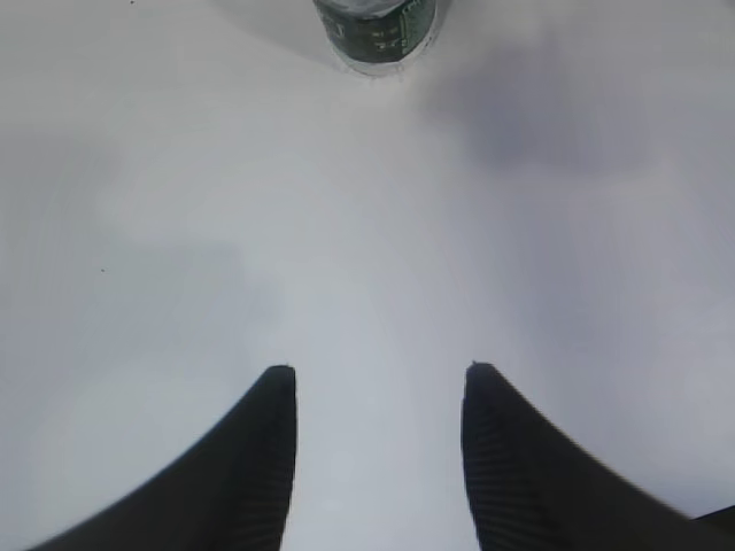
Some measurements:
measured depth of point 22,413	34 cm.
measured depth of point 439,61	32 cm.
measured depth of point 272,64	33 cm.
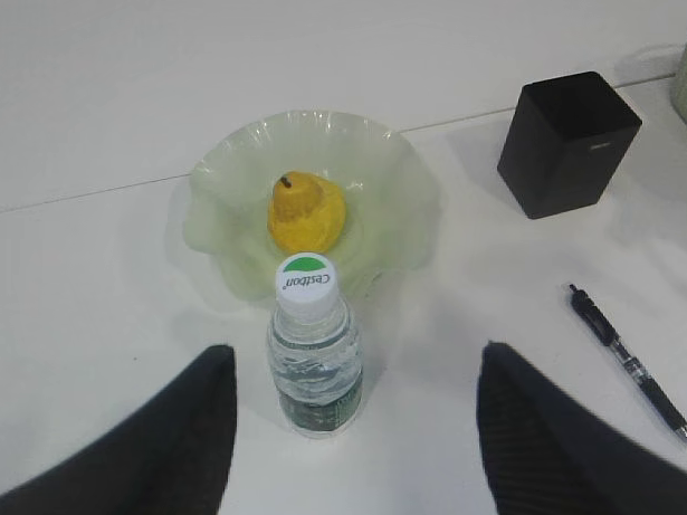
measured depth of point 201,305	47 cm.
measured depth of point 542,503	9 cm.
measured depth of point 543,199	49 cm.
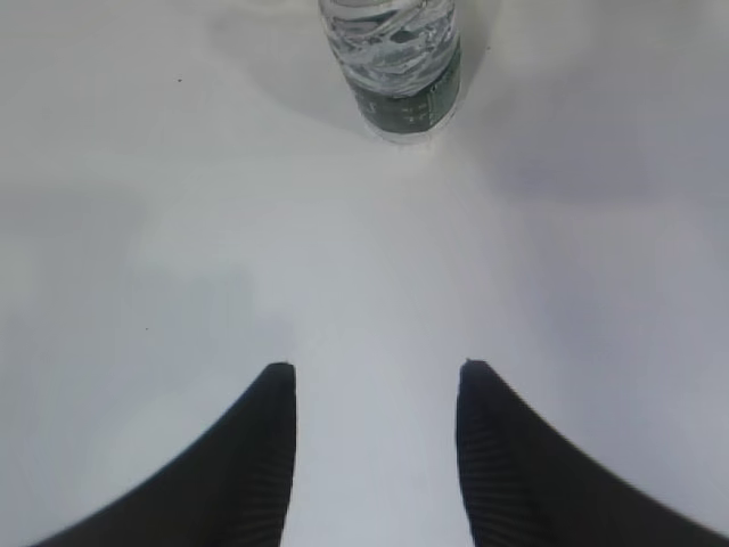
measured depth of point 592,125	32 cm.
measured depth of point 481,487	10 cm.
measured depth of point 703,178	31 cm.
